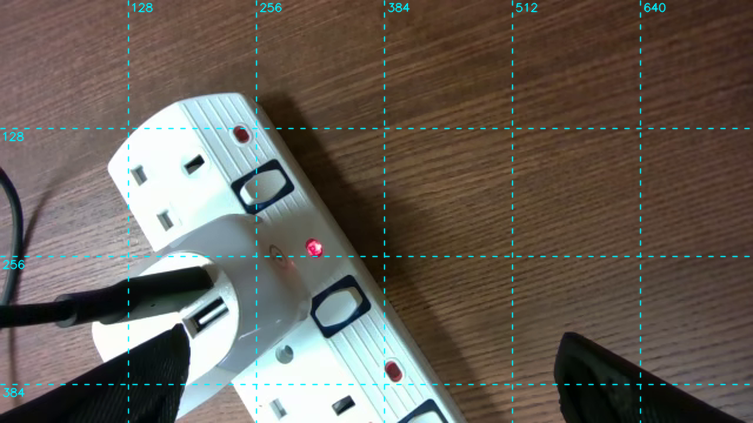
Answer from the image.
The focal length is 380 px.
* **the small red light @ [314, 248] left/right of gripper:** left
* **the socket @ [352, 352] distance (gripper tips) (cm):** 4.9
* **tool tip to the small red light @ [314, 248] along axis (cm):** 5.6
